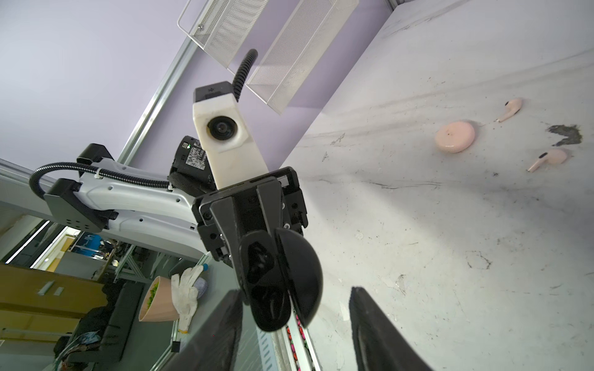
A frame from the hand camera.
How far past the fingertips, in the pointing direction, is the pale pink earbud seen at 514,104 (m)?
around 0.236m
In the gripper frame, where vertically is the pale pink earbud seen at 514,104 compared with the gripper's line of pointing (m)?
0.049m up
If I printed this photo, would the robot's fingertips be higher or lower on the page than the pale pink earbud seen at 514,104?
lower
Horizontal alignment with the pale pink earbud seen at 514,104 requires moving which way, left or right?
right
